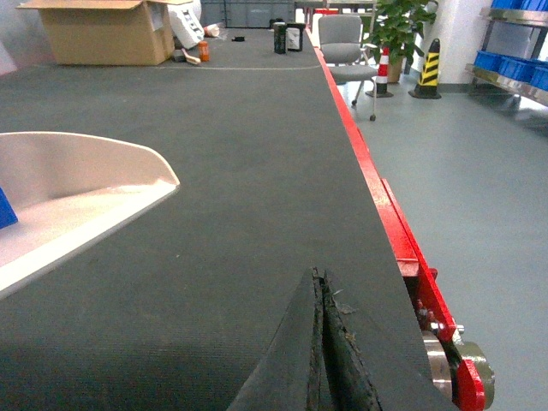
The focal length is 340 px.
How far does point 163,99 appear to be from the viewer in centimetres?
107.3

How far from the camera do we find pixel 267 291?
1.294ft

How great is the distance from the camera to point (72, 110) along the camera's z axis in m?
0.986

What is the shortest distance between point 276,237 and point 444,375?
25.5 cm

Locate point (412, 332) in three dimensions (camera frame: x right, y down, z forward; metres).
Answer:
(0.136, 0.126, 0.349)

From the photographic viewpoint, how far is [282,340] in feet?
0.230

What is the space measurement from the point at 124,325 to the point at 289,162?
441 mm

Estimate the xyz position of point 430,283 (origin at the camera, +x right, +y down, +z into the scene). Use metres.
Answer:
(0.176, 0.086, 0.397)

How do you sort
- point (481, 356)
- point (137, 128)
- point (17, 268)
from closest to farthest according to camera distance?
1. point (17, 268)
2. point (481, 356)
3. point (137, 128)

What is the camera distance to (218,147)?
757 millimetres

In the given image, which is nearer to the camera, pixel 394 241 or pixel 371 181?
pixel 394 241

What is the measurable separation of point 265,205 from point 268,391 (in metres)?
0.495

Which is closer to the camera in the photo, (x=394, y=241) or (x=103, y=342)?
(x=103, y=342)

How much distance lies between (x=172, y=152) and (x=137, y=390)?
51.8cm

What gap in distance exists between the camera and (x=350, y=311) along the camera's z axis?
0.080 metres

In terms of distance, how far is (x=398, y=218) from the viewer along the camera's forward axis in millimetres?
527

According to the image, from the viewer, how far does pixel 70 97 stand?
3.602 feet
